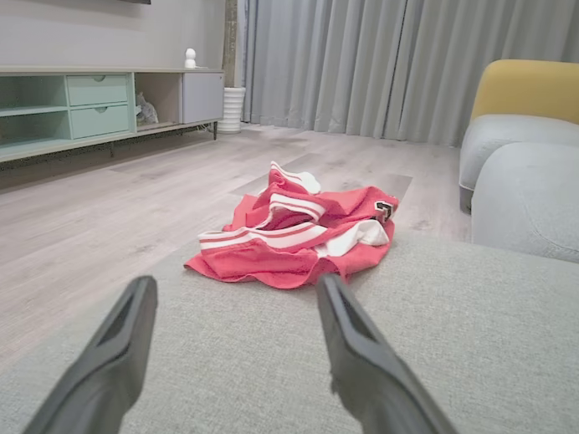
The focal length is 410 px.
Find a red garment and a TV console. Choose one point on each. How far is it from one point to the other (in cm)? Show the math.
Red garment: pixel (306, 232), depth ≈ 40.2 cm
TV console: pixel (53, 109), depth ≈ 187.6 cm
Gap in the image plane ≈ 112.1 cm
Depth gap = 187.6 - 40.2 = 147.4 cm
Distance = √(gap in the image plane² + depth gap²) = √(112.1² + 147.4²) = 185.2 cm
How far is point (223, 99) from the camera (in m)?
3.054
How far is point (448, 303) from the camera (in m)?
0.339
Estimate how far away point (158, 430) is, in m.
0.236
